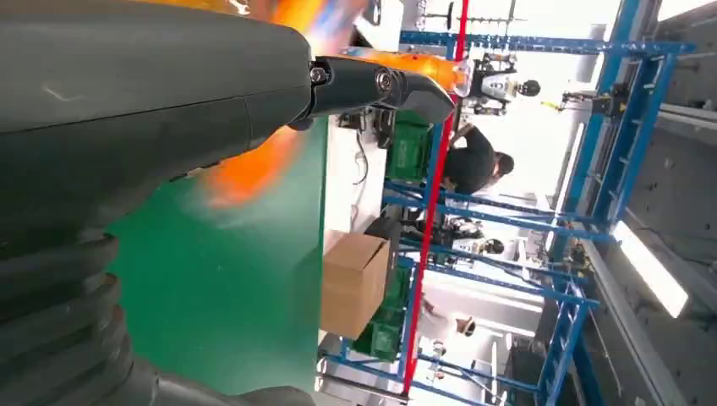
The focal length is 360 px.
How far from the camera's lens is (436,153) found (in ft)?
7.580

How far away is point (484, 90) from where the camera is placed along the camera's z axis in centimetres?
358.8

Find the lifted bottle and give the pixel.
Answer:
[254,165]

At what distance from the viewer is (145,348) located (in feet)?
1.346

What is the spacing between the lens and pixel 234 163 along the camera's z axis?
511mm

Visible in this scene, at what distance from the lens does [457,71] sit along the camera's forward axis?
0.618 m

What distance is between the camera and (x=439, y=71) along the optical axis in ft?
2.039
